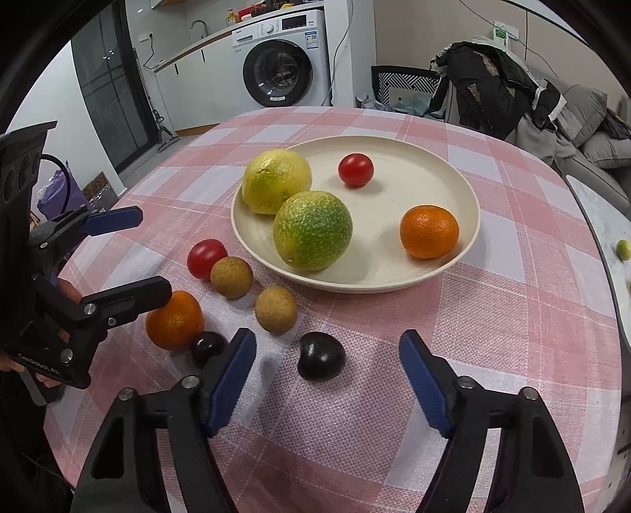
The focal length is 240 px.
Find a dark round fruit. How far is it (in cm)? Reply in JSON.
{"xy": [323, 355], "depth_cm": 11.3}
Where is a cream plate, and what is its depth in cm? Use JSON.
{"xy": [410, 177], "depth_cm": 21.7}
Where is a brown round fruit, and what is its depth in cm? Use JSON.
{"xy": [231, 275], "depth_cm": 14.5}
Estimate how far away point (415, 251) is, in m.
0.147
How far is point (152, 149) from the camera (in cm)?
188.5
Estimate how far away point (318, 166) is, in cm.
24.2
